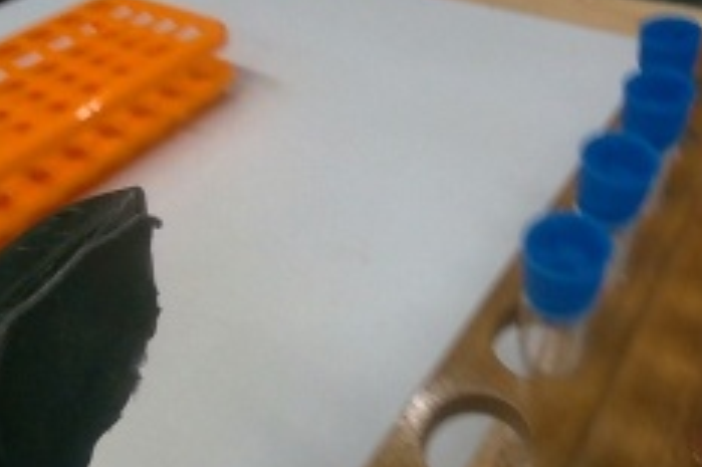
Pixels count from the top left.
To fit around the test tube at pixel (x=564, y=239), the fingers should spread 14 millimeters.
